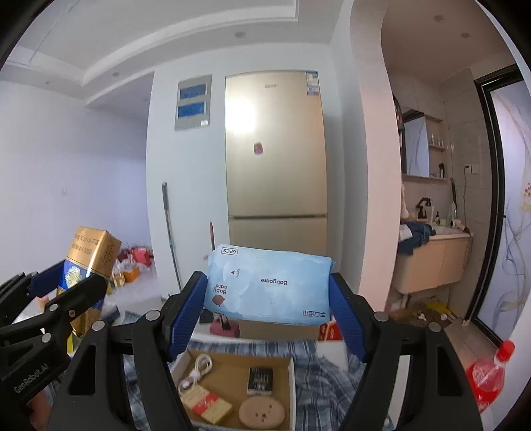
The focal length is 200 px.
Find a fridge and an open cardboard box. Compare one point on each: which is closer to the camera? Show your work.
Fridge: pixel (275, 166), depth ≈ 99.6 cm
Open cardboard box: pixel (229, 368), depth ≈ 35.8 cm
Comparison: 35.8 < 99.6
Answer: open cardboard box
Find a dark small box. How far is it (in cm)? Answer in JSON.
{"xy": [261, 381], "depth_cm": 30.6}
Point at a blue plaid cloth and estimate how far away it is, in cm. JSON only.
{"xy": [319, 365], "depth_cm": 33.3}
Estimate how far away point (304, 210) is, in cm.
101.9
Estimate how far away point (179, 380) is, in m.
0.30
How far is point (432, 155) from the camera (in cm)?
130.4
